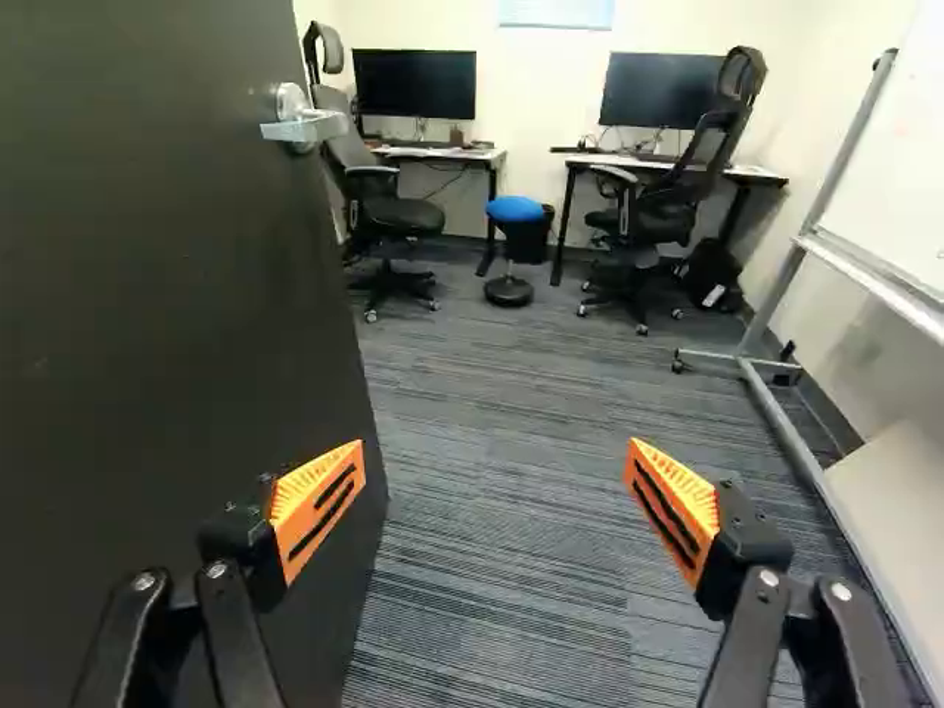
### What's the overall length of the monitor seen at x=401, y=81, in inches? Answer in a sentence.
The estimated length of the monitor seen at x=401, y=81 is 31.0 in.

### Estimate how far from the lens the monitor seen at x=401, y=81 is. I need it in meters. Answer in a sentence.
Looking through the camera, the monitor seen at x=401, y=81 is about 2.266 m away.

